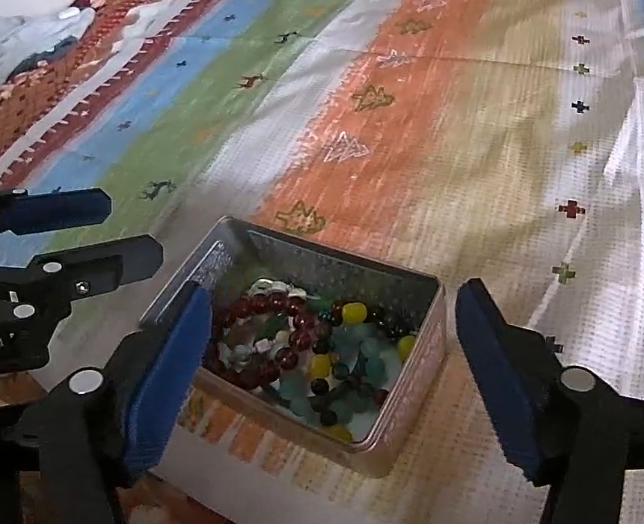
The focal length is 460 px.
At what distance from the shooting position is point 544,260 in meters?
0.27

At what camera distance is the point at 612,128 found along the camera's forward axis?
0.31 m

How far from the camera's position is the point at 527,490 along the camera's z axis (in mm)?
197

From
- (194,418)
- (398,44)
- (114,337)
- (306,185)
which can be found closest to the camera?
(194,418)

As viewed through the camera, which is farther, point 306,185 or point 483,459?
point 306,185

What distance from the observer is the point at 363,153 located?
37.0 cm

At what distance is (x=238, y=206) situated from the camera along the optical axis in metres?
0.36

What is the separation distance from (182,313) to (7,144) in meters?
0.59

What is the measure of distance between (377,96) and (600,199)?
225mm

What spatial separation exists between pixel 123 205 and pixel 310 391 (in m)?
0.25

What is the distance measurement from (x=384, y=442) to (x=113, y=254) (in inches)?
5.31

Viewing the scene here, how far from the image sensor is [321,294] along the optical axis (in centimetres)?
28.4

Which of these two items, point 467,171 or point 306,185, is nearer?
point 467,171

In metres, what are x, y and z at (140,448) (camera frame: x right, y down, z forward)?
(-0.034, 0.037, 0.078)

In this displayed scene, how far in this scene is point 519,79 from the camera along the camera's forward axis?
0.37 m

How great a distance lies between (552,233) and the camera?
0.28 meters

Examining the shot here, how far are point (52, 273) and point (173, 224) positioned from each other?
234mm

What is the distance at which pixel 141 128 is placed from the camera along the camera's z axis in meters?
0.46

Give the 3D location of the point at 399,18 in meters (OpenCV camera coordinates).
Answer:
(0.091, -0.284, 0.481)

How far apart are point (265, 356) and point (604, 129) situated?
0.31 metres

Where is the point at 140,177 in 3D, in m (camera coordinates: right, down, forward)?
(-0.174, -0.075, 0.409)

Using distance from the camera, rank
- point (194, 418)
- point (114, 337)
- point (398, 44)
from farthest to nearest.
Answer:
point (398, 44), point (114, 337), point (194, 418)

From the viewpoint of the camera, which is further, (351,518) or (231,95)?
(231,95)
